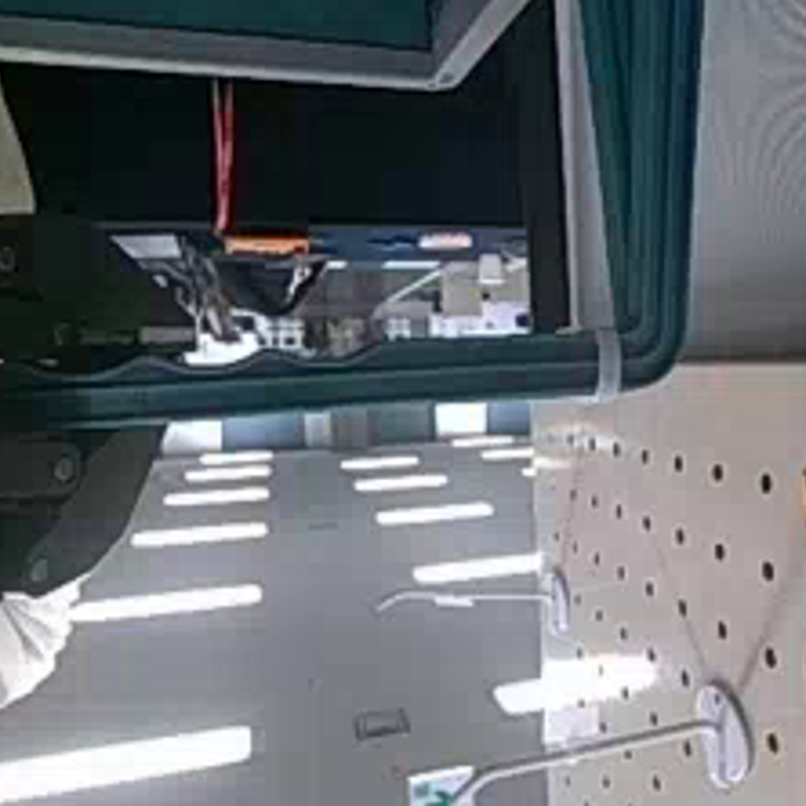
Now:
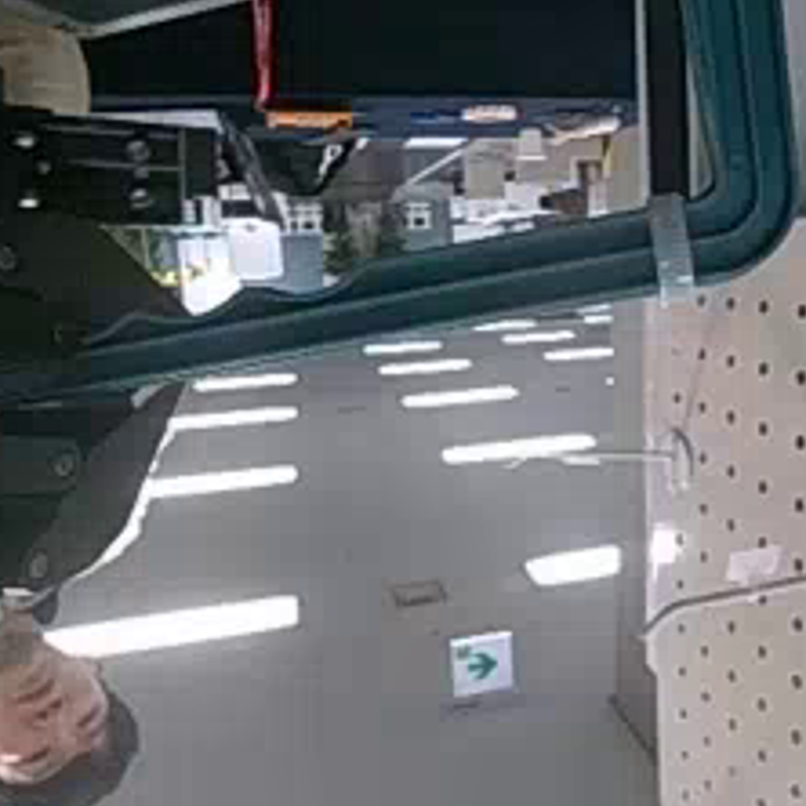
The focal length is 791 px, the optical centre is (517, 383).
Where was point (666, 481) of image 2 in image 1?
[548, 621]
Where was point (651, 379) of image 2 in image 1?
[539, 516]
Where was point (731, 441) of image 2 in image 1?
[598, 583]
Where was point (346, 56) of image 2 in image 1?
[305, 187]
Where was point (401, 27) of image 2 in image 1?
[359, 160]
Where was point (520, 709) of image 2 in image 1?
out of view
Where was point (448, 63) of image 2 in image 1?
[404, 194]
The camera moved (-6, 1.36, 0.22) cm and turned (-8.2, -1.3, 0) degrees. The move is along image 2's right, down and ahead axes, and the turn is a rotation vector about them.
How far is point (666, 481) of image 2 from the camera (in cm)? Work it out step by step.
Match in image 1: (548, 621)
Lens distortion: small
Corrected for the turn = (548, 621) rotated by (8.2, 1.3, 0) degrees = (565, 502)
Disparity in x = 565 − 666 = -101 px
Pixels from centre = 565 − 517 = 48 px
Depth = (focal length × move right − pixels from centre × move ahead) ÷ disparity = (791 × (-6) − 48 × 0.22) ÷ (-101) = (-4746 − 10.56) ÷ (-101) = -4756.56 ÷ (-101) = 47.1 cm
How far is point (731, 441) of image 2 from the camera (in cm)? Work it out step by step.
Match in image 1: (598, 583)
Lens distortion: small
Corrected for the turn = (598, 583) rotated by (8.2, 1.3, 0) degrees = (614, 466)
Disparity in x = 614 − 731 = -117 px
Pixels from centre = 614 − 517 = 97 px
Depth = (focal length × move right − pixels from centre × move ahead) ÷ disparity = (791 × (-6) − 97 × 0.22) ÷ (-117) = (-4746 − 21.34) ÷ (-117) = -4767.34 ÷ (-117) = 40.7 cm
